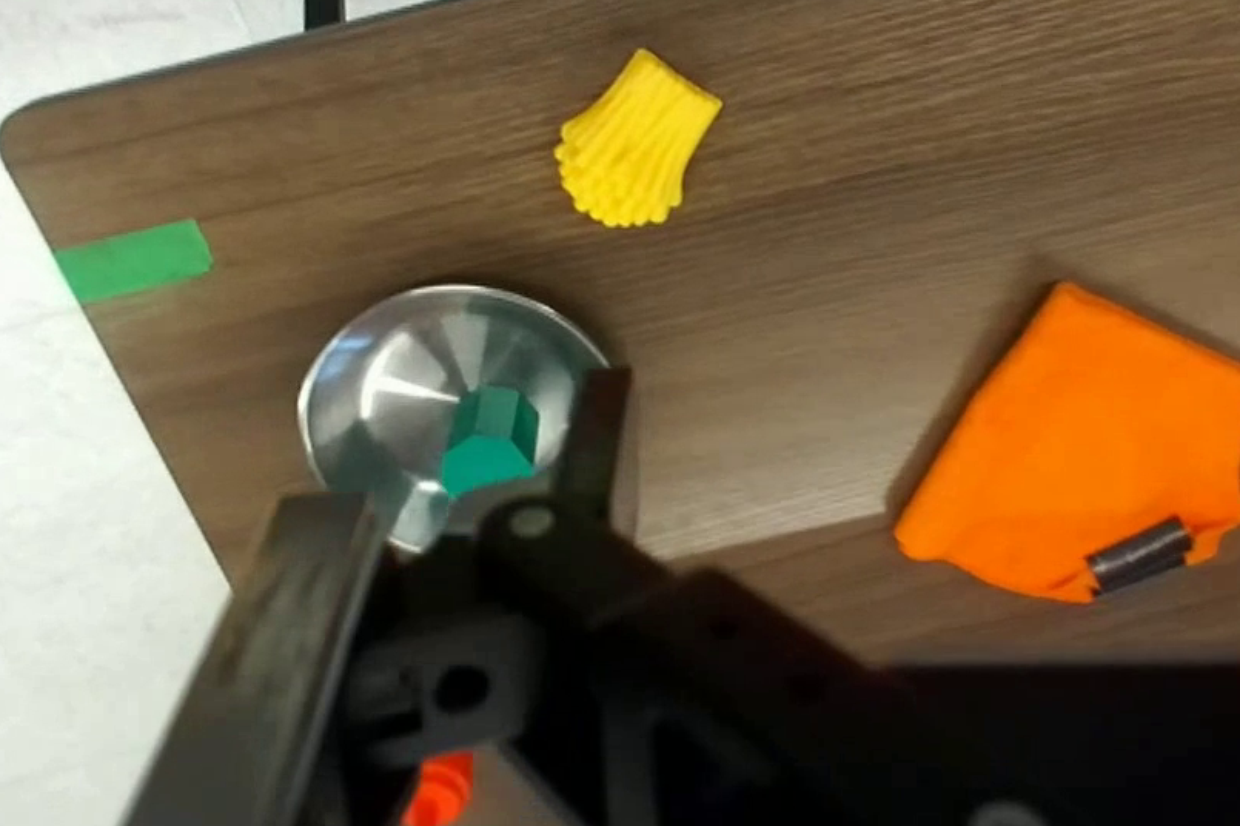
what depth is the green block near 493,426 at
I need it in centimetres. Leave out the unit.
47.3
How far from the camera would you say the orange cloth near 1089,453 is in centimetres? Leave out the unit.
53.8
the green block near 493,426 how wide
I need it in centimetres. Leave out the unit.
3.5
